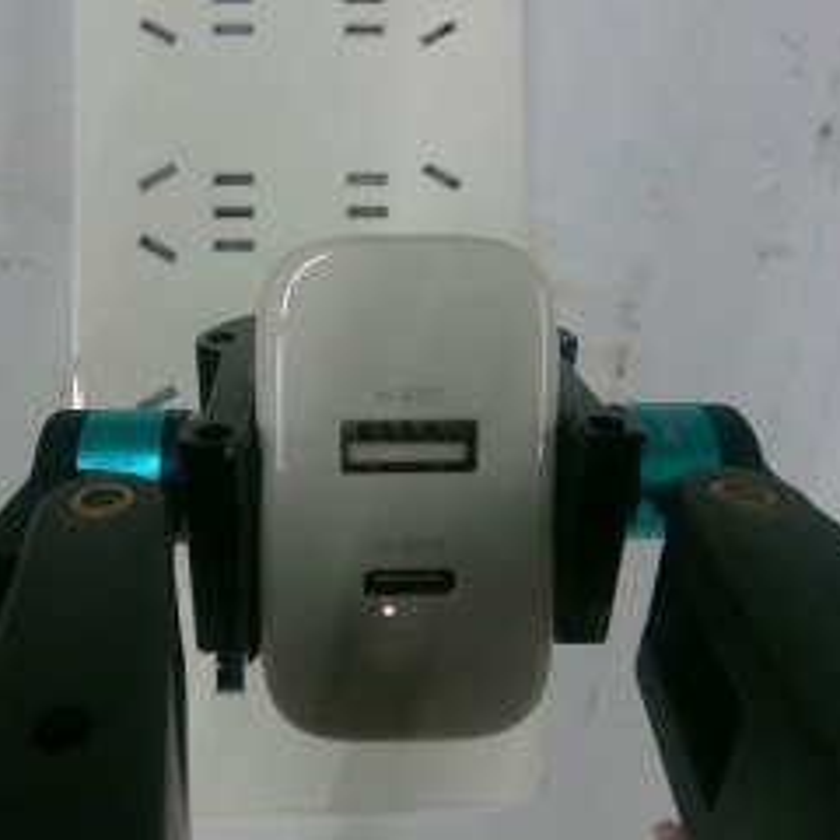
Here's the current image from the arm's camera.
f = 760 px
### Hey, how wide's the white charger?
3.4 centimeters.

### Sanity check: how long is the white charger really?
6.0 centimeters.

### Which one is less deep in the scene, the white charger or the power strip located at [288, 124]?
The white charger.

